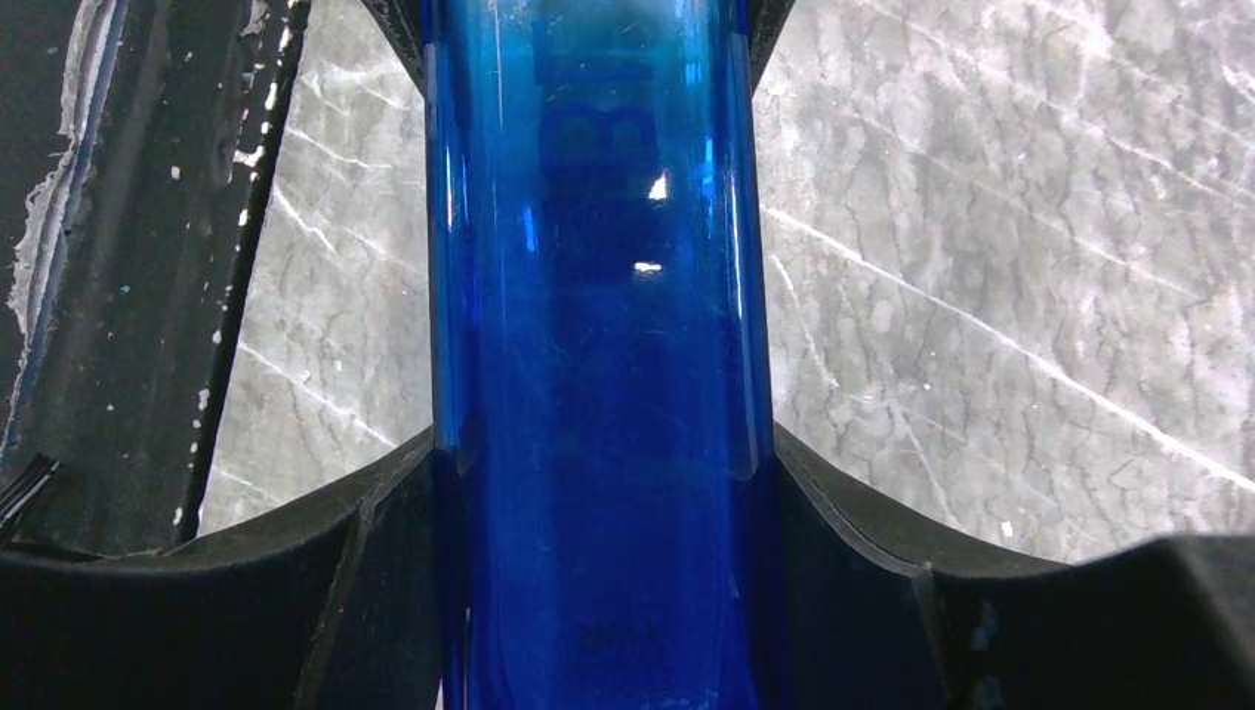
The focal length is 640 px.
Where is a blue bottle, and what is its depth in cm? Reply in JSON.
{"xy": [607, 474], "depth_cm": 11.0}
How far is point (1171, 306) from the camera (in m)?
0.195
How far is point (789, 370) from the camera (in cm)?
20.0
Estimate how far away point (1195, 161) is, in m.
0.199
